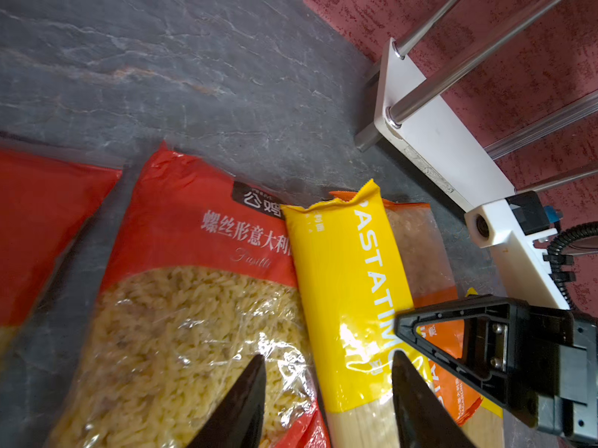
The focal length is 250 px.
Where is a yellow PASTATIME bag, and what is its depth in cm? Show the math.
Pixel: (348, 260)
Edge pixels: (303, 310), (407, 283)
Apparent size = √((407 - 303)² + (310 - 283)²) = 107 px
True size ≈ 8.4 cm
Distance = focal length × true size / apparent size = 250 × 8.4 / 107 = 19.6 cm
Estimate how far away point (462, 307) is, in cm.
18.2
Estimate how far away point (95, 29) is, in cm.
20.3
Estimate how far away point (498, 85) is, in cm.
58.6
